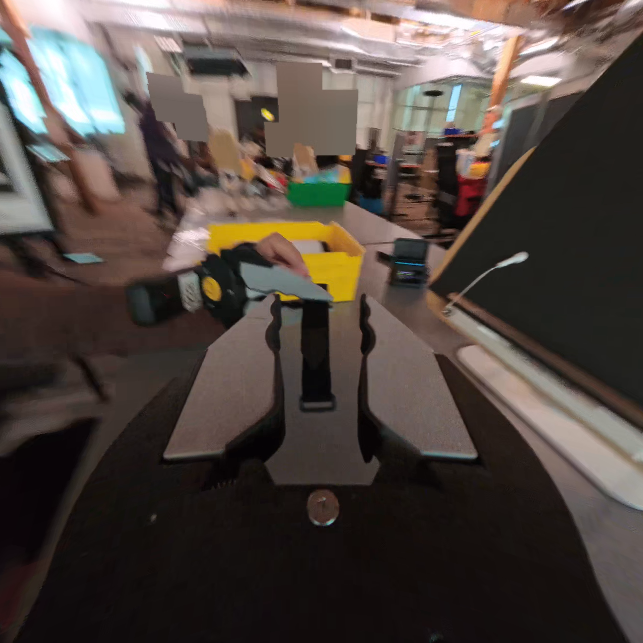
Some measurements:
Q1. Could you estimate how far pixel (95, 72) is from the camera?
A1. 4327 millimetres

Q2. Need depth of pixel (591, 535) from the camera.
A2. 212 millimetres

Q3. What is the direct line distance between pixel (397, 321) and pixel (47, 335)?
A3. 438 millimetres

Q4. In three-dimensional space, how far apart are pixel (547, 568) and pixel (379, 219)?
A4. 1156 millimetres

Q5. Say the depth of pixel (379, 219).
A5. 1091 millimetres

Q6. What's the camera's distance to pixel (547, 568)?
A6. 46 millimetres

Q7. How far is pixel (512, 54) from where the picture was taken?
A7. 4687 millimetres

